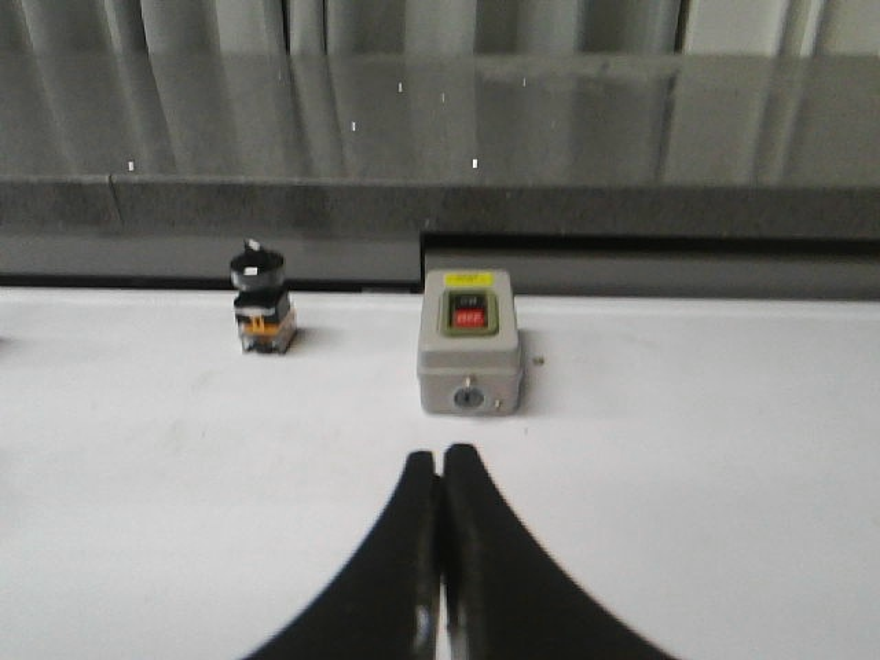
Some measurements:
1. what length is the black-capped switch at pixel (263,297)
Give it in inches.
approx. 3.0 in
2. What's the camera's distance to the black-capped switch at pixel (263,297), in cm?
approx. 43.4 cm
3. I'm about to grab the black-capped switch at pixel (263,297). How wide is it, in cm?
approx. 3.4 cm
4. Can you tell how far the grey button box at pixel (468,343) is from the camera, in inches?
approx. 14.8 in
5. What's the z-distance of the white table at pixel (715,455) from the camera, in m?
approx. 0.367 m
